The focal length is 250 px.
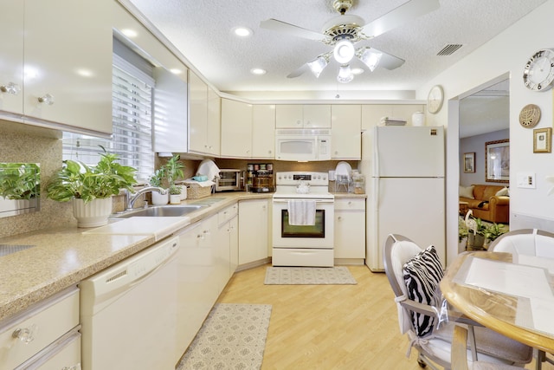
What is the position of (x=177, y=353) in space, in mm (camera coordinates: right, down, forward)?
(-569, 964, 1416)

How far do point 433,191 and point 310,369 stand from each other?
2312mm

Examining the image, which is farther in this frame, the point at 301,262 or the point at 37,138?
the point at 301,262

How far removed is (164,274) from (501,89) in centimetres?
440

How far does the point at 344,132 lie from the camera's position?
132 inches

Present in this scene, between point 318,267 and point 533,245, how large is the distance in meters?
1.97

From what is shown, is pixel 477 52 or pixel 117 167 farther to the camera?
pixel 477 52

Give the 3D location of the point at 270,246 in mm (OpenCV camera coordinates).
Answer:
(-84, 792, 3182)

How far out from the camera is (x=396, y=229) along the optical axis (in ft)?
9.38

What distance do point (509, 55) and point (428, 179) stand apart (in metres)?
1.29

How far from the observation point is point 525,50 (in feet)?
6.23

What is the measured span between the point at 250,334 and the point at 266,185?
78.2 inches

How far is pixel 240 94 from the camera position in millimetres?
3625

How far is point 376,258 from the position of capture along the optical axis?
2887 mm

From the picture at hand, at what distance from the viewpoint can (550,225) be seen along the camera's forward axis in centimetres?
171

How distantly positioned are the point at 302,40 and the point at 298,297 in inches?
93.7

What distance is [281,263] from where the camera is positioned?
119 inches

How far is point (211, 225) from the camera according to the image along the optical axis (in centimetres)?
197

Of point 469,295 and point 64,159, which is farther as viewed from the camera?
point 64,159

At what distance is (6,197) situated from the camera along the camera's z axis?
3.48ft

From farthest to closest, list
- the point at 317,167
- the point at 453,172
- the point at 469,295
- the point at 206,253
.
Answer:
the point at 317,167, the point at 453,172, the point at 206,253, the point at 469,295

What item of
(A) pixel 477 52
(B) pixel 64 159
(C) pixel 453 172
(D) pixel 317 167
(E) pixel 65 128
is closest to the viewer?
(E) pixel 65 128

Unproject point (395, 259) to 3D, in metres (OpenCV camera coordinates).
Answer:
(0.57, 0.36, 1.19)
